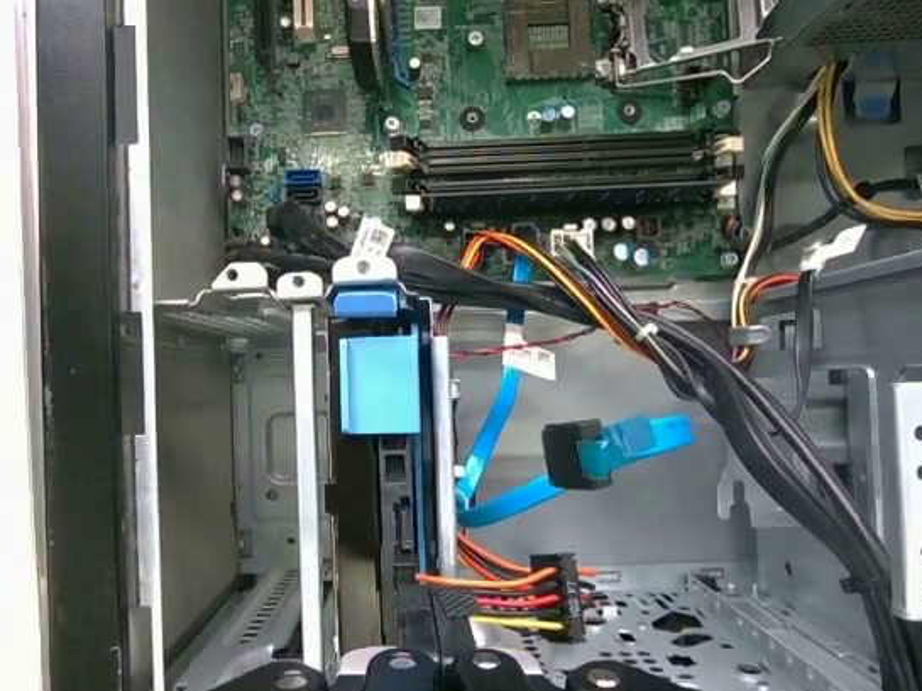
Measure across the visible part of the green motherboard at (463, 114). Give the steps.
Physical span ~ 24.1 cm
Edge pixels: (229, 114), (733, 114)
Span in the image = 733 - 229 = 504 px
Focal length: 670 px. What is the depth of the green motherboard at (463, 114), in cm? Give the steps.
Distance from the camera = focal length * physical span / span in the image = 670 * 24.1 / 504 = 32.0 cm
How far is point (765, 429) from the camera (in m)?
0.230
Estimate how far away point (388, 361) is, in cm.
18.1
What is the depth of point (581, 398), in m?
0.334
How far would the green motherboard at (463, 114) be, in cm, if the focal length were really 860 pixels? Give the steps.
Distance from the camera = focal length * physical span / span in the image = 860 * 24.1 / 504 = 41.1 cm
